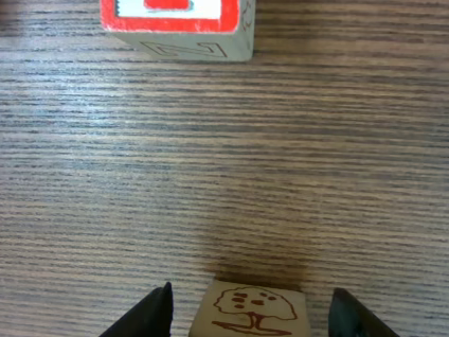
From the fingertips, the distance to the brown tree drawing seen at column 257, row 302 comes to 0.2 inches.
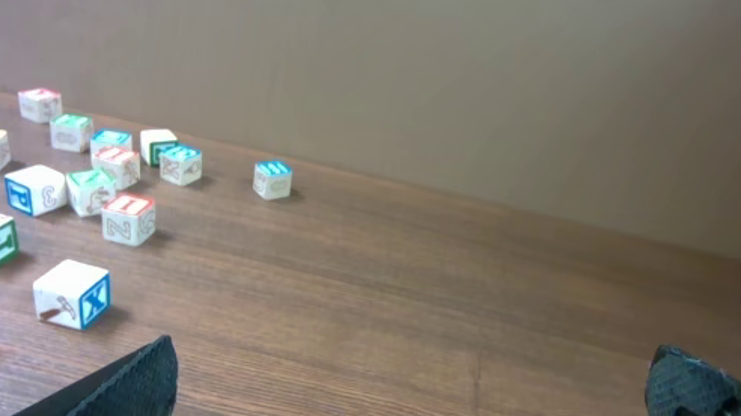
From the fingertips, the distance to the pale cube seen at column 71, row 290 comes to 11.9 inches.
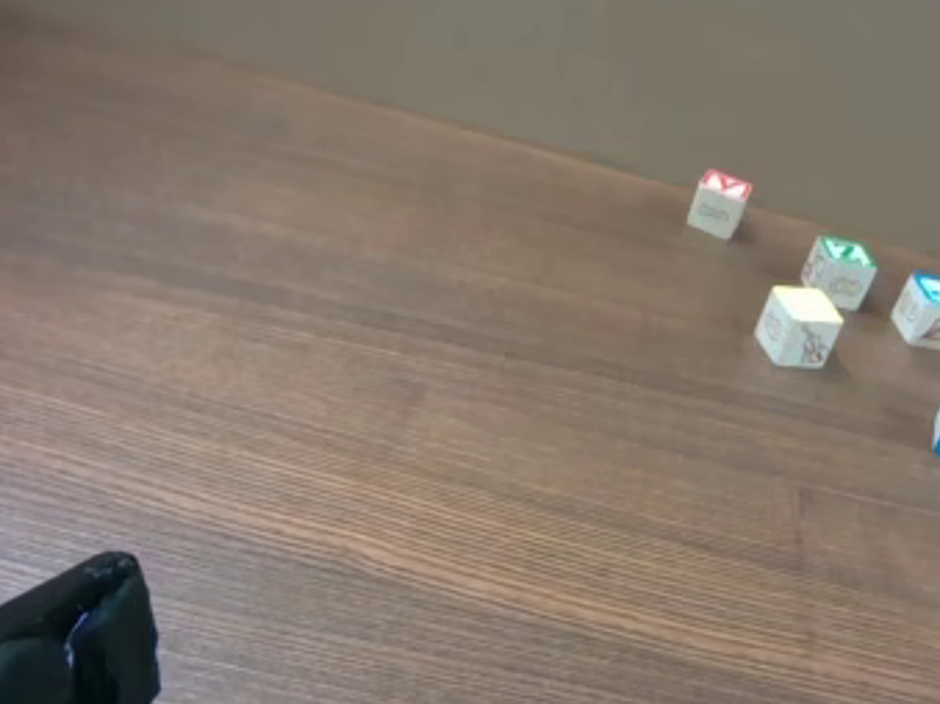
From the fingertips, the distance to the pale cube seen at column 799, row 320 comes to 14.7 inches.
